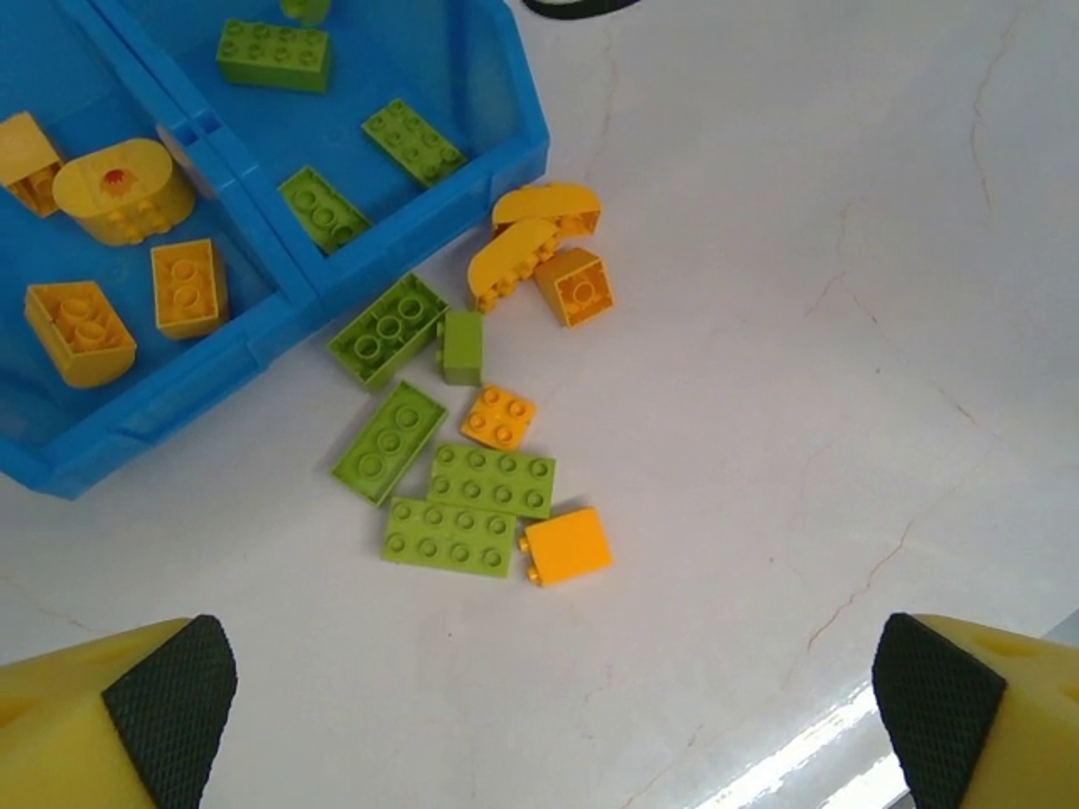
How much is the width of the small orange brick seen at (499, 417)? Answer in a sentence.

Width-wise, the small orange brick seen at (499, 417) comes in at 3.1 cm.

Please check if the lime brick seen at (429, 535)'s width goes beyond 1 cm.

Yes.

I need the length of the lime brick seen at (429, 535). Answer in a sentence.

A ruler laid along the lime brick seen at (429, 535) would read about 6.2 cm.

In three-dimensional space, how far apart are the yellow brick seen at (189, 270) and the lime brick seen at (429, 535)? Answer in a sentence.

The 3D distance between the yellow brick seen at (189, 270) and the lime brick seen at (429, 535) comes to 20.0 cm.

